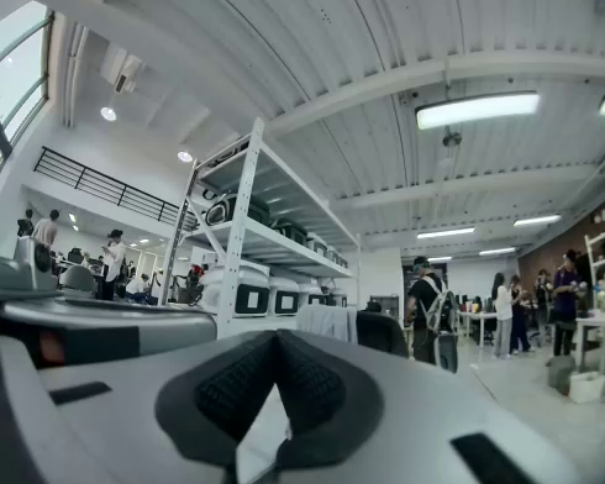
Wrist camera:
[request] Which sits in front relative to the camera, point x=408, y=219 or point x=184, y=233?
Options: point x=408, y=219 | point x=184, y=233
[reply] point x=184, y=233
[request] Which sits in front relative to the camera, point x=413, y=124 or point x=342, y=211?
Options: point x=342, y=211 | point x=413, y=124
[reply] point x=413, y=124
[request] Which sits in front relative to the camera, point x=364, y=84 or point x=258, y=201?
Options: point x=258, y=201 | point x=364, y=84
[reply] point x=258, y=201
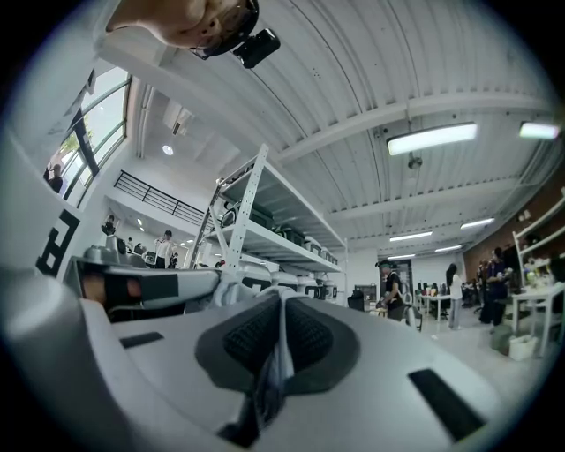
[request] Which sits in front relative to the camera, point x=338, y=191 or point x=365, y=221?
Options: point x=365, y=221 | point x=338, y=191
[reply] point x=338, y=191
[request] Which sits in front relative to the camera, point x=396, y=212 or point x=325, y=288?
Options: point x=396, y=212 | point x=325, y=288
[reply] point x=325, y=288
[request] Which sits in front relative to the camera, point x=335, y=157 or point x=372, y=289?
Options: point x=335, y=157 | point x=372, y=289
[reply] point x=335, y=157
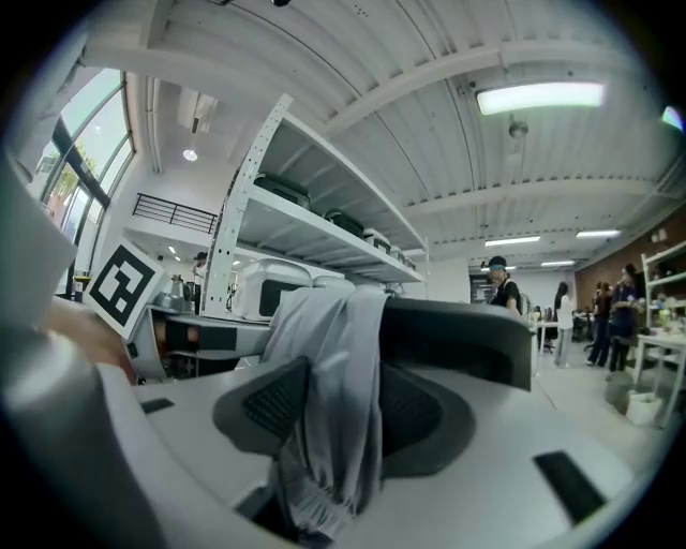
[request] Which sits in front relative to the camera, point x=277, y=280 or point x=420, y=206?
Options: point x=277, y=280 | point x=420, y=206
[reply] point x=277, y=280
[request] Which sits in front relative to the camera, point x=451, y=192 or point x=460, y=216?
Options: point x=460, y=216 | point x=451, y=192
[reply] point x=451, y=192
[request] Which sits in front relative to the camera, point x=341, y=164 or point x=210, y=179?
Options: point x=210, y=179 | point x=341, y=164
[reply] point x=341, y=164
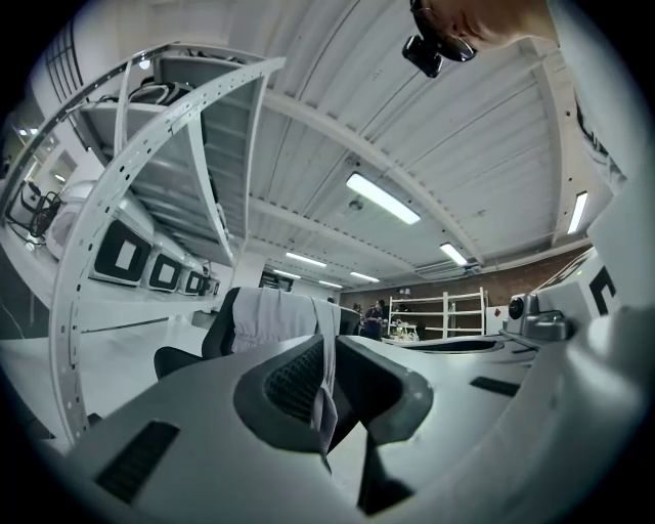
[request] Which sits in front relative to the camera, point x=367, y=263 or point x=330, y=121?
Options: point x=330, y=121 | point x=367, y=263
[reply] point x=330, y=121
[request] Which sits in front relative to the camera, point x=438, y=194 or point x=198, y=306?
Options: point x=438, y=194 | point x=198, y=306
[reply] point x=198, y=306
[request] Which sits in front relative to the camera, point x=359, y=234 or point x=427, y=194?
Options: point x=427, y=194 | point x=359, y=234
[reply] point x=427, y=194
